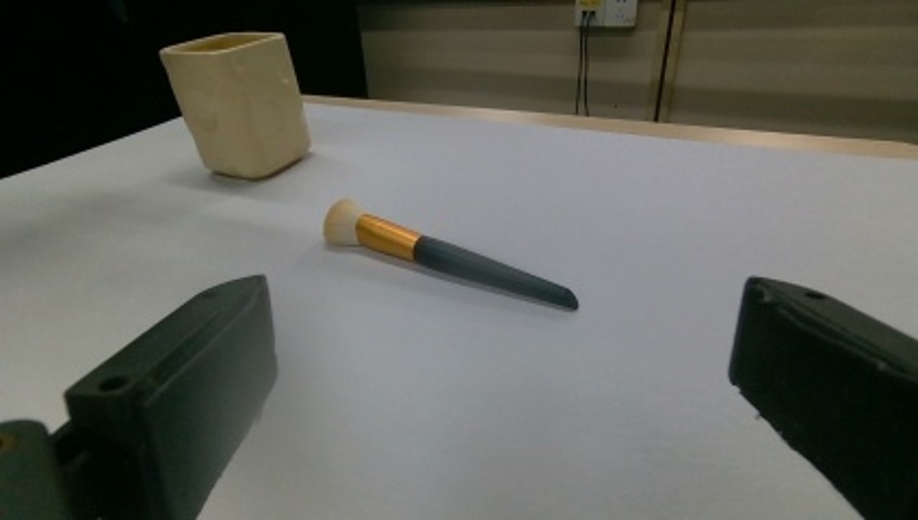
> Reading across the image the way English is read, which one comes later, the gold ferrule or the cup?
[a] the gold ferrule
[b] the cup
a
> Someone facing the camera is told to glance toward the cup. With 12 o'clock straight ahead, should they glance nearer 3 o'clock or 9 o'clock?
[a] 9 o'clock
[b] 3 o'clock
b
